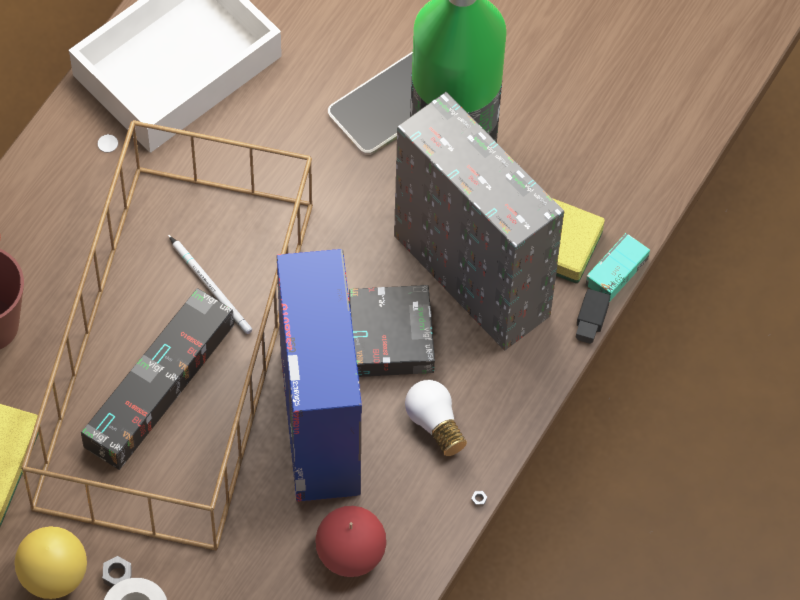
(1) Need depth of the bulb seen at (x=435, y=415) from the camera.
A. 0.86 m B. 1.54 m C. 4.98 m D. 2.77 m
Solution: D
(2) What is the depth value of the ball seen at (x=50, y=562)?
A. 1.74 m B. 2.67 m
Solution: B
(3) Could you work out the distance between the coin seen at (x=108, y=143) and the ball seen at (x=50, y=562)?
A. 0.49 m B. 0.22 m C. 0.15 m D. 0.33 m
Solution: A
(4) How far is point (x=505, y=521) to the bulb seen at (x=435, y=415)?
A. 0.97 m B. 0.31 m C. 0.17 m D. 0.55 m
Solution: A
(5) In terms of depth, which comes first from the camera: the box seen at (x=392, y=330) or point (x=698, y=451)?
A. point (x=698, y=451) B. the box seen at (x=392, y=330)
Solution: B
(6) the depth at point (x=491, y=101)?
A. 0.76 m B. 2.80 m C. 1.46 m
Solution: B
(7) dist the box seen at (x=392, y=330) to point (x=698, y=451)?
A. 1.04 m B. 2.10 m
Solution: A
